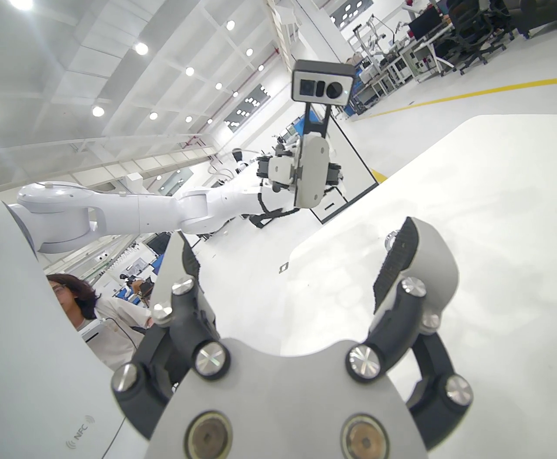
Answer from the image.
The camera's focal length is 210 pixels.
[INFO] the point at 494,40 camera depth: 3.0 meters
[INFO] measured depth of the point at 147,61: 3.7 meters
[INFO] estimated depth of the point at 379,97: 6.0 meters
[INFO] the point at 179,48 depth from viewpoint: 3.9 meters
[INFO] larger camera distance the point at 447,187 or the point at 502,175: the point at 447,187
[INFO] the point at 309,121 distance from viewpoint: 0.3 meters
